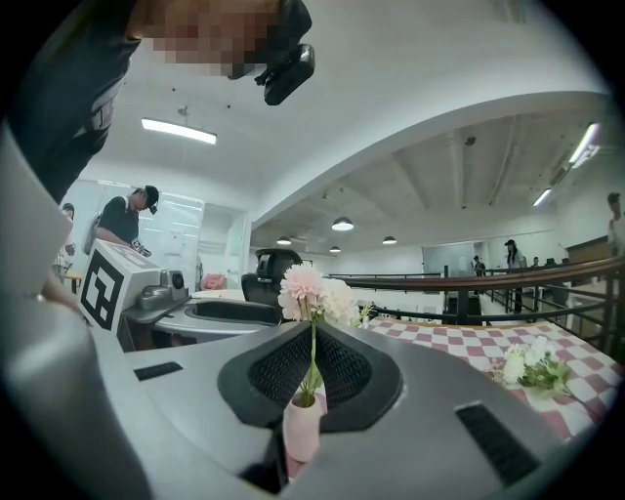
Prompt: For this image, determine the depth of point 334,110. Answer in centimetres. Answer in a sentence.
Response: The estimated depth of point 334,110 from the camera is 173.7 cm.

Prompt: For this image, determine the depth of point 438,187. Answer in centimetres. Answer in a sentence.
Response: The estimated depth of point 438,187 from the camera is 369.6 cm.

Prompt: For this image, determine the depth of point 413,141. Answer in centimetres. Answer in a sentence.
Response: The estimated depth of point 413,141 from the camera is 102.3 cm.

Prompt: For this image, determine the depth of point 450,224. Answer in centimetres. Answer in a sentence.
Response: The estimated depth of point 450,224 from the camera is 470.8 cm.

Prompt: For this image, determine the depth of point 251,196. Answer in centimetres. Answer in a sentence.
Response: The estimated depth of point 251,196 from the camera is 348.8 cm.

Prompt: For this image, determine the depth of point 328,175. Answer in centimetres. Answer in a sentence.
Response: The estimated depth of point 328,175 from the camera is 169.2 cm.

